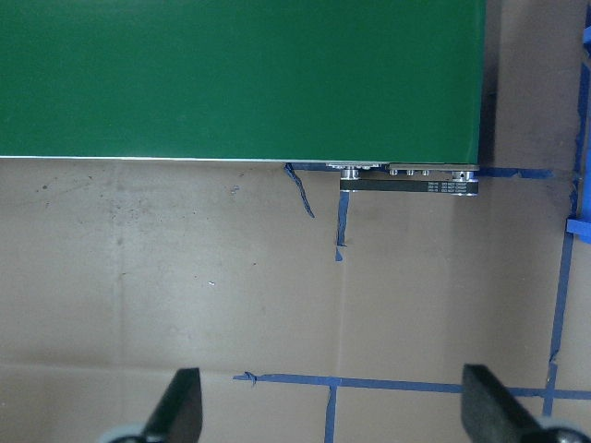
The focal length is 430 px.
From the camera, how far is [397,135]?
14.98 inches

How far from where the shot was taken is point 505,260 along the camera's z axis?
45.7 centimetres

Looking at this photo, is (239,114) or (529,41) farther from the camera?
(529,41)

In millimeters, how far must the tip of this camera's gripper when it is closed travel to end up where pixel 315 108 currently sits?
273

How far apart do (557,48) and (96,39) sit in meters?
0.446

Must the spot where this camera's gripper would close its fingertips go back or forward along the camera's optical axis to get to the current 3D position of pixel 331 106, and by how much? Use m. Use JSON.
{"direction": "forward", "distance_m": 0.222}

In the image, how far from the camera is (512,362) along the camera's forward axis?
0.469 m

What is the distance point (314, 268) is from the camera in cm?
46.9

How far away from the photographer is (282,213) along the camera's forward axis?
464 millimetres

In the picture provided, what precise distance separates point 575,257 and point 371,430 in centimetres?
29.2

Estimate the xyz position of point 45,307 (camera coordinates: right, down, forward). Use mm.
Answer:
(-288, 99, 490)

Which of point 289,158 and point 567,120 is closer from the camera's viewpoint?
point 289,158

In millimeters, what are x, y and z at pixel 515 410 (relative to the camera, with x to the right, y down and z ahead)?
(58, 50, 114)

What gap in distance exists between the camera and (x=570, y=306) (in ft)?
1.507

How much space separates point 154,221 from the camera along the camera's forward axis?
18.60 inches

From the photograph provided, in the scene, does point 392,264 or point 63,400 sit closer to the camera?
point 392,264

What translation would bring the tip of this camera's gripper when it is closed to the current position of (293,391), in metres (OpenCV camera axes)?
(-0.017, 0.135, 0.326)

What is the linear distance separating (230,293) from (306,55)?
26.0 cm

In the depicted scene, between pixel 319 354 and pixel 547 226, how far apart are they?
27.9 cm

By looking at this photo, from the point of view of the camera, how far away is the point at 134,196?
1.543ft

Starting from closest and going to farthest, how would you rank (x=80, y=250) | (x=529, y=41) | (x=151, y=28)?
(x=151, y=28)
(x=529, y=41)
(x=80, y=250)

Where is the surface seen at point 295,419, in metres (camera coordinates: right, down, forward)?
(-0.003, 0.226, 0.489)

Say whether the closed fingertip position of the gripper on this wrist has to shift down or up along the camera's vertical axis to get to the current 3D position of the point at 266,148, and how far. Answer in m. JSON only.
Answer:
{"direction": "up", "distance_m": 0.124}

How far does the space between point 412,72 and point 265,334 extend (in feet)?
1.015

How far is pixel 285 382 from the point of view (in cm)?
48.5

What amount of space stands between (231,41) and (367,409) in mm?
409

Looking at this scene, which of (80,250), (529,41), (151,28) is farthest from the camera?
(80,250)
